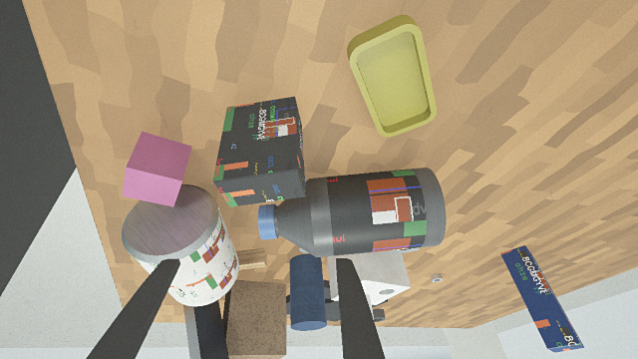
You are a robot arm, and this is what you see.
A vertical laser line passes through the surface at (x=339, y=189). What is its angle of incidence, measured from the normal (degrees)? 87 deg
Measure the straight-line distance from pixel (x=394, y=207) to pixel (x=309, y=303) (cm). 18.9 centimeters
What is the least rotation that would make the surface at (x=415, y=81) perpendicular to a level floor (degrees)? 90 deg
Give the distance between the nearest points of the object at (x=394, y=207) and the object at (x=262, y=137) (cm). 4.2 centimeters
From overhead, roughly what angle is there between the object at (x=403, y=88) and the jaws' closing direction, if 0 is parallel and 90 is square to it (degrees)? 64 deg
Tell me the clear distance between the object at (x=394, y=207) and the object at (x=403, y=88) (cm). 3.6 centimeters
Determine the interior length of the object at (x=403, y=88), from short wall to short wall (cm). 7.0 centimeters
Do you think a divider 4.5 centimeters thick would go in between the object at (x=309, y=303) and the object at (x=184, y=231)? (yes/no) Yes
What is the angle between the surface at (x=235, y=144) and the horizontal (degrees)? 90 deg
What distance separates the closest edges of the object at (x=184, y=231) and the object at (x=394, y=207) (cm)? 3.2 centimeters
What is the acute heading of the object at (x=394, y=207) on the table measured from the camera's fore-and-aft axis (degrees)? 90 deg
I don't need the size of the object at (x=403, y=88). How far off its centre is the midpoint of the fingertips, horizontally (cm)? 9.0 centimeters
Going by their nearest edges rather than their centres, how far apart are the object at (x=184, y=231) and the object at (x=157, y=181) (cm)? 1.1 centimeters
